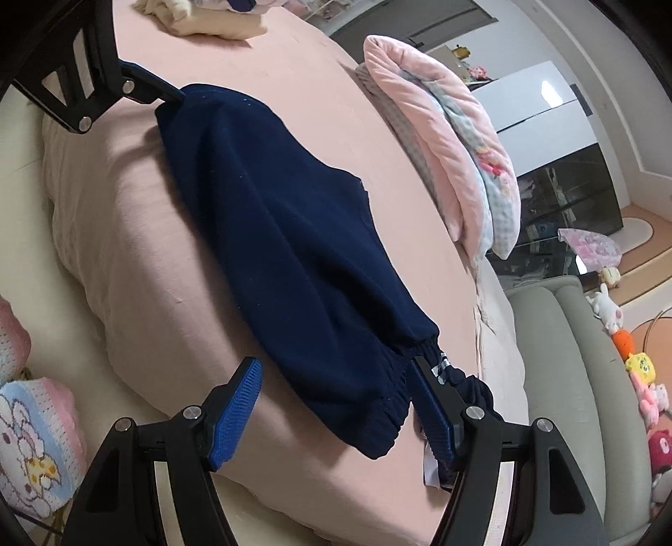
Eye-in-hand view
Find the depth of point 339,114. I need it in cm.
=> 42.7 cm.
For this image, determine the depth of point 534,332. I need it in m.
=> 0.983 m.
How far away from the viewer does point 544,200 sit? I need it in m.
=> 1.540 m.
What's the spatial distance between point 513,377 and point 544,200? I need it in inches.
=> 71.4 in.
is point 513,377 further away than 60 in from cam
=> Nope.
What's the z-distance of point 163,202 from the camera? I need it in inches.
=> 4.8 in.
